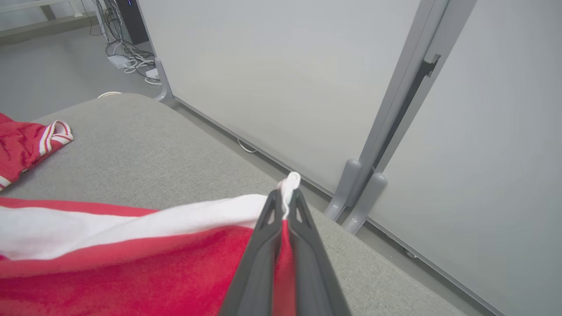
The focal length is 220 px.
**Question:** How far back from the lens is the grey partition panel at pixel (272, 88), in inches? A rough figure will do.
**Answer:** 23in.

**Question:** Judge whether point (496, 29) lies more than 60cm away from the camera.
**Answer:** No.

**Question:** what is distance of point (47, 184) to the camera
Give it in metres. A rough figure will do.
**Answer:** 0.29m.

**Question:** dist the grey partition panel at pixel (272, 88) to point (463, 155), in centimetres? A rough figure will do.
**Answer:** 46cm.

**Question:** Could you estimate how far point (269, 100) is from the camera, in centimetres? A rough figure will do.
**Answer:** 61cm.

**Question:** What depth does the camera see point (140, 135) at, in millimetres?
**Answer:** 384mm.

